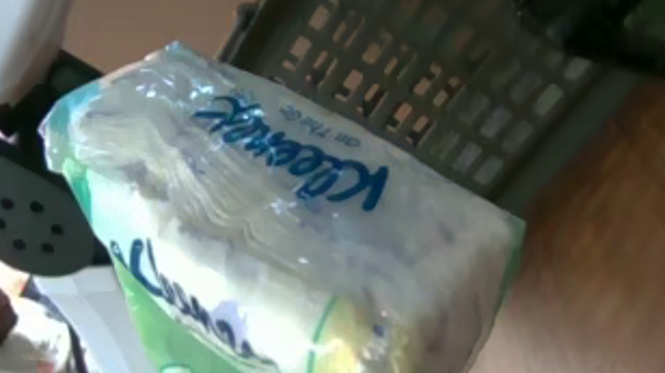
Range to point column 404, row 350 in centimetres? No need to be exact. Spell it out.
=> seven centimetres
please estimate depth for point column 579, row 91
(in centimetres) No need to be exact. Spell it out.
=> fifty centimetres
Range to point column 493, row 350 in centimetres? No need to be exact. Spell it out.
=> fifty-one centimetres
